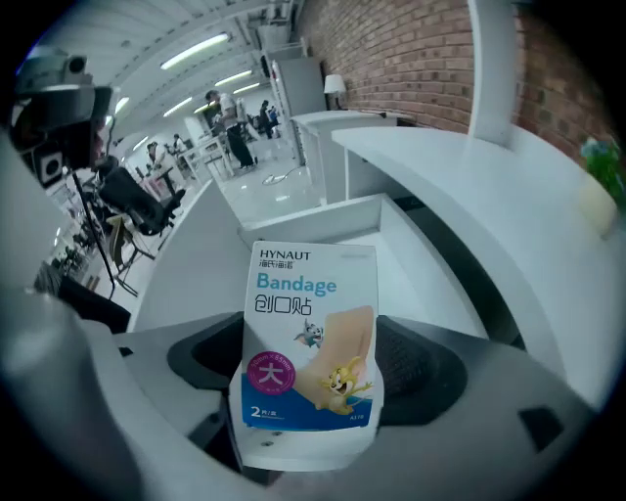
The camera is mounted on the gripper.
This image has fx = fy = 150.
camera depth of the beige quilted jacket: no beige quilted jacket visible
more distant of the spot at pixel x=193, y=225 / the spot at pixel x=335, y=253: the spot at pixel x=193, y=225
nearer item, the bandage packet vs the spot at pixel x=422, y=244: the bandage packet
